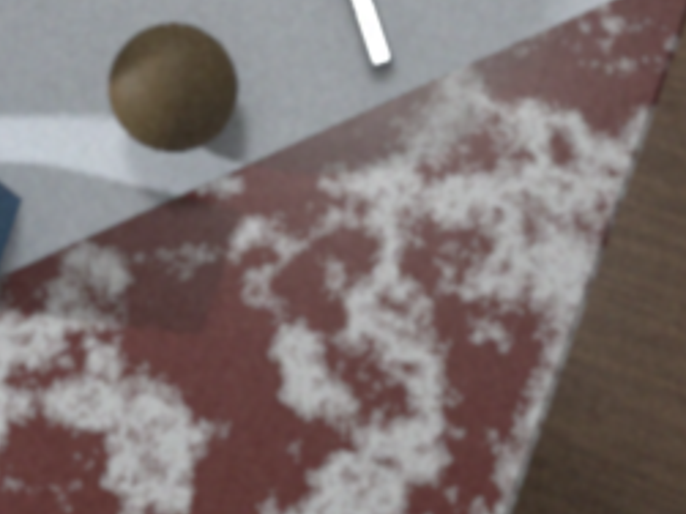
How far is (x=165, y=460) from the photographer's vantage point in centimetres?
32.4

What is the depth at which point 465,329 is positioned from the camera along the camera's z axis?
326 mm

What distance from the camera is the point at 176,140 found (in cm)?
31.7

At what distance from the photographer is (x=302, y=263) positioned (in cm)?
33.3

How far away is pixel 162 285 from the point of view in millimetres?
335

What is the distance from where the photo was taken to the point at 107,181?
1.125ft

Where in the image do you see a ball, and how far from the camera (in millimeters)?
[173, 88], 307 millimeters
